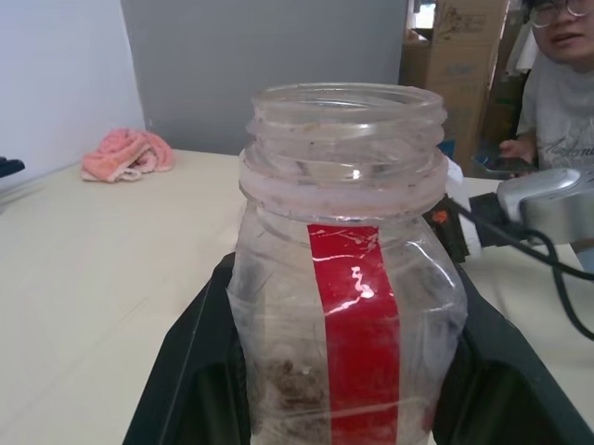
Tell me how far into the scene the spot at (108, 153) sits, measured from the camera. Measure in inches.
It's 23.7 inches away.
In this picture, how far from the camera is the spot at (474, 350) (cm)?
Depth: 6.0 centimeters.
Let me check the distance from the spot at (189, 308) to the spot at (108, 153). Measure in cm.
They're about 62.0 centimeters apart.
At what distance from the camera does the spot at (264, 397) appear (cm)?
Around 6.4 centimeters.
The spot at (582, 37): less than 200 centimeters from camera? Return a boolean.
true
